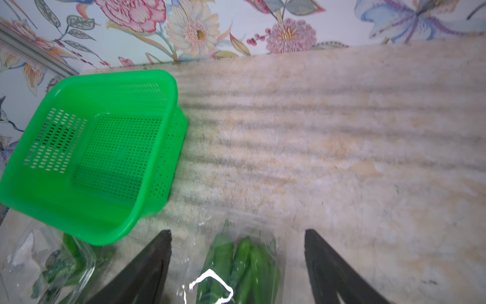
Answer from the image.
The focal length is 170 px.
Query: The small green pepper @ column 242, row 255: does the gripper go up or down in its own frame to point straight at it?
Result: down
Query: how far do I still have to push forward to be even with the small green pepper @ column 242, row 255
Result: around 3.0 in
